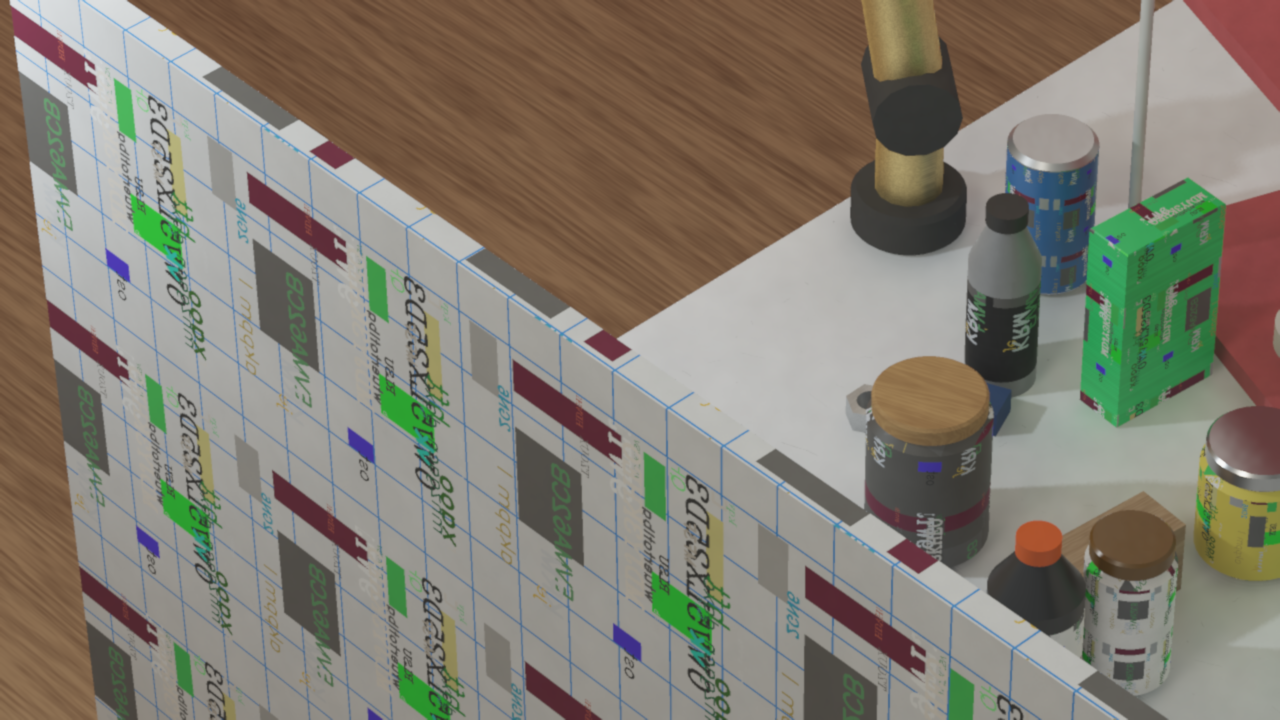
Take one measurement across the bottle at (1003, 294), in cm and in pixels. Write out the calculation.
Actual size ≈ 5.0 cm
Edge pixels: (967, 293), (1039, 296)
Size in the image = √((1039 − 967)² + (296 − 293)²) = 72 px
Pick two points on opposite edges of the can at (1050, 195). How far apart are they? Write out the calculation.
Actual size ≈ 13.3 cm
Edge pixels: (1046, 294), (1054, 114)
Size in the image = √((1054 − 1046)² + (294 − 114)²) = 180 px
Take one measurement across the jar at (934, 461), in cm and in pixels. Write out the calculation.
Actual size ≈ 8.5 cm
Edge pixels: (865, 458), (991, 464)
Size in the image = √((991 − 865)² + (464 − 458)²) = 126 px
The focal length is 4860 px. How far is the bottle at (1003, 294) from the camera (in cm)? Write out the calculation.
Distance from the camera = focal length × actual size ÷ size in the image = 4860 × 5.0 ÷ 72 = 337.5 cm
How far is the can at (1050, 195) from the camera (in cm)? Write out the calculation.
Distance from the camera = focal length × actual size ÷ size in the image = 4860 × 13.3 ÷ 180 = 359.1 cm
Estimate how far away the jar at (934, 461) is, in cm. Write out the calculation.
Distance from the camera = focal length × actual size ÷ size in the image = 4860 × 8.5 ÷ 126 = 327.9 cm
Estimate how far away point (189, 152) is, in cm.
284.0
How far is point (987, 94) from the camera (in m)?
4.915
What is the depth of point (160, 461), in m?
3.058
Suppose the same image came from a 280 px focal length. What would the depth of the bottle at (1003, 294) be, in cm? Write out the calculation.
Distance from the camera = focal length × actual size ÷ size in the image = 280 × 5.0 ÷ 72 = 19.4 cm
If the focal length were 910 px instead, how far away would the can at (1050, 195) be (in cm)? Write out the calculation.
Distance from the camera = focal length × actual size ÷ size in the image = 910 × 13.3 ÷ 180 = 67.2 cm
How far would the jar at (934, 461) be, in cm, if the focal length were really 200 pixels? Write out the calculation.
Distance from the camera = focal length × actual size ÷ size in the image = 200 × 8.5 ÷ 126 = 13.5 cm
